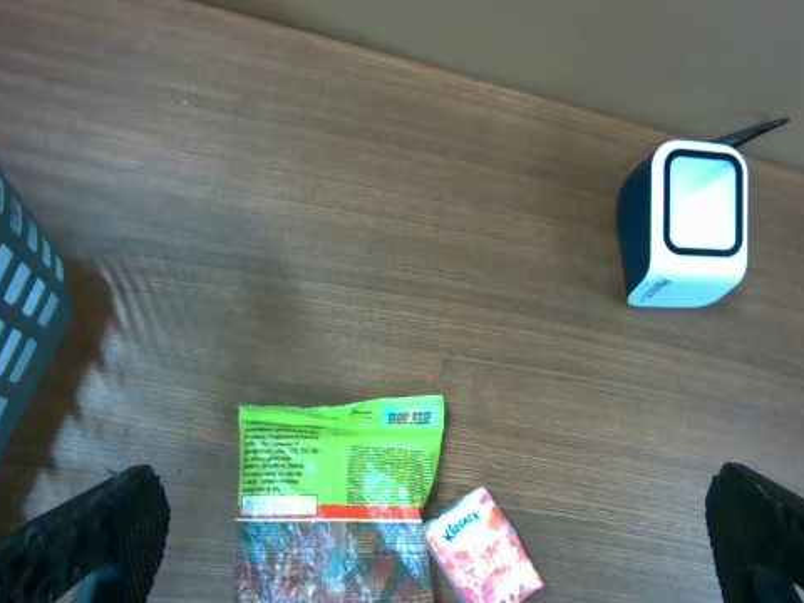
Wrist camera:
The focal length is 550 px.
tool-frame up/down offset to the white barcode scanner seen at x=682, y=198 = down 4 cm
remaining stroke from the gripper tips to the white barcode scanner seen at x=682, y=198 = 35 cm
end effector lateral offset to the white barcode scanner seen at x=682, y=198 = right 19 cm
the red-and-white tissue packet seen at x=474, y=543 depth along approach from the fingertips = 18 cm
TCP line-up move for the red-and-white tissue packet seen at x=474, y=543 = right 3 cm, down 23 cm
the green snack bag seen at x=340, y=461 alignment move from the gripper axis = left 6 cm, down 18 cm
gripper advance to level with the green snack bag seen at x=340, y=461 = 21 cm
